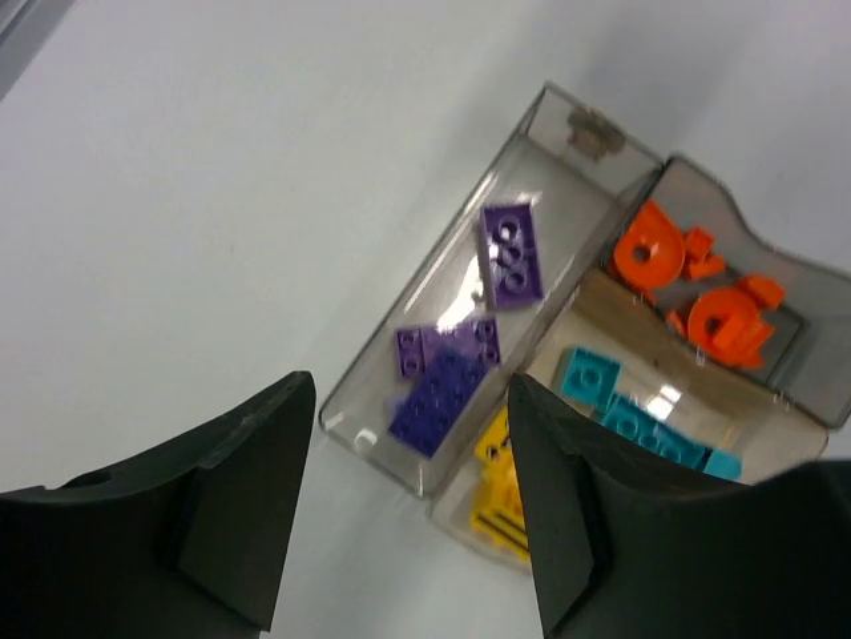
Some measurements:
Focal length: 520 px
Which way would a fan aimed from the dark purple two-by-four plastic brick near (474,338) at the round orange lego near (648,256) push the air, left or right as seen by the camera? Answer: right
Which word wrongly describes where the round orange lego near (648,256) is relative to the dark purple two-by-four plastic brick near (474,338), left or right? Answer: left
